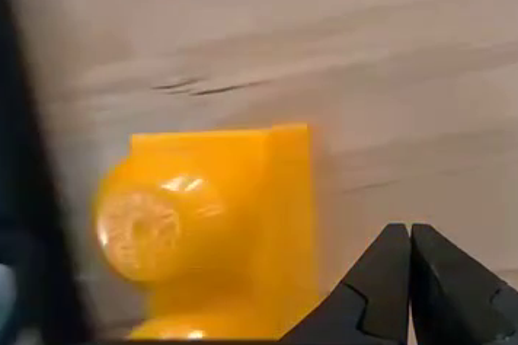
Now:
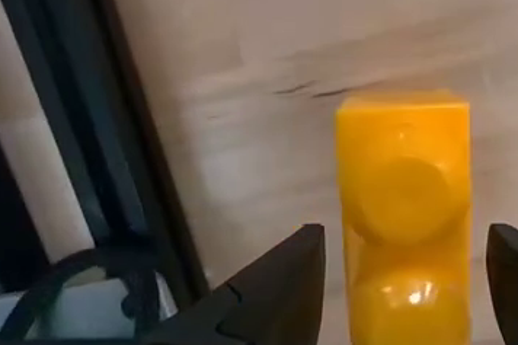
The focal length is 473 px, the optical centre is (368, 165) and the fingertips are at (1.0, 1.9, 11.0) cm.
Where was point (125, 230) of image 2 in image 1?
out of view
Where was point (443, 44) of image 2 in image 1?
[327, 45]
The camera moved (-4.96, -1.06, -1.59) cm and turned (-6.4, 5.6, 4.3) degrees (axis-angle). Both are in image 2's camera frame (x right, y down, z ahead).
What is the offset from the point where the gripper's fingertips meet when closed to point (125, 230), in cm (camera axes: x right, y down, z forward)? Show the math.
Same point in image 1: out of view, so can't triangulate
Depth by eye ≈ 14.2 cm
Right of the camera = (x − centre x) × depth / focal length = (125 − 368) × 14.2 / 473 = -7.3 cm
Down from the camera = (y − centre y) × depth / focal length = (230 − 165) × 14.2 / 473 = 2.0 cm
Offset = (right, down, depth) − fingertips = (-7.3, 2.0, 14.2) − (1.0, 1.9, 11.0) = (-8.3, 0.1, 3.2) cm
Between the fingers? no
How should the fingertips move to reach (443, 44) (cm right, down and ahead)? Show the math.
Same point in image 1: (327, 45)
Lens distortion: small
Corrected for the turn = (327, 45) rotated by (6.4, -5.6, -4.3) degrees = (266, -10)
Parallax in x = 266 − 443 = -177 px
Pixels from centre = 266 − 368 = -102 px
Depth = (focal length × move right − pixels from centre × move ahead) / parallax = (473 × (-4.96) − (-102) × (-1.59)) / (-177) = (-2346.08 − 162.18) / (-177) = -2508.26 / (-177) = 14.2 cm
Right of the camera = (x − centre x) × depth / focal length = (443 − 368) × 14.2 / 473 = 2.3 cm
Down from the camera = (y − centre y) × depth / focal length = (44 − 165) × 14.2 / 473 = -3.6 cm
Offset = (right, down, depth) − fingertips = (2.3, -3.6, 14.2) − (1.0, 1.9, 11.0) = (1.3, -5.5, 3.2) cm
Between the fingers? no
